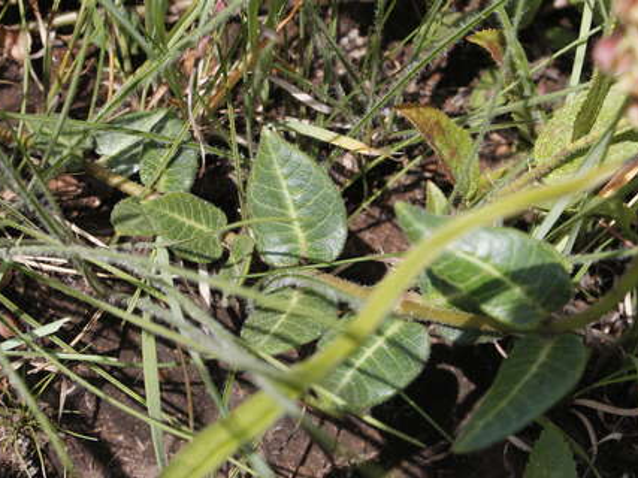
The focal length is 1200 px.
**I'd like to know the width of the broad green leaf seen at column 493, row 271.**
1.1 inches.

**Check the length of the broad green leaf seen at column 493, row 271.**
2.3 inches.

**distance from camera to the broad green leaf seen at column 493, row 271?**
14.5 inches.

